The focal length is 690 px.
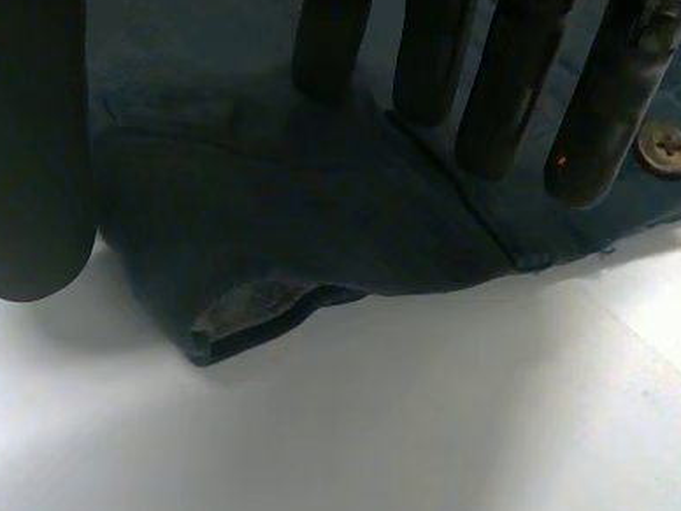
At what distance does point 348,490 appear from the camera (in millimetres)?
110

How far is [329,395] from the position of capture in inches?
4.83

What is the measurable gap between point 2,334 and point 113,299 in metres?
0.02

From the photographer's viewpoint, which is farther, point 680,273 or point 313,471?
point 680,273

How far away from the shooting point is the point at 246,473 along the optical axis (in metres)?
0.11

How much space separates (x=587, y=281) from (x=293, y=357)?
0.09 metres

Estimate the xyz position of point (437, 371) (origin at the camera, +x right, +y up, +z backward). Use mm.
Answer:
(19, -23, -135)

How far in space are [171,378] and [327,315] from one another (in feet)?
0.11

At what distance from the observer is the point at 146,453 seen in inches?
4.12

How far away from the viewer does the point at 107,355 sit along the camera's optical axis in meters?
0.12

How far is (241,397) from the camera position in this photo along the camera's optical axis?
0.12m

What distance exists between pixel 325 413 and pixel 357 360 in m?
0.01

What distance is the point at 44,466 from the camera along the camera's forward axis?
0.10 meters

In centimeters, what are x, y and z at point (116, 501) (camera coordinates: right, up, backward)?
(-3.2, -3.5, -9.8)

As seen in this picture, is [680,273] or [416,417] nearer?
[416,417]

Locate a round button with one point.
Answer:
(666,148)

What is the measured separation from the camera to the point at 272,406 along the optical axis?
0.12 metres
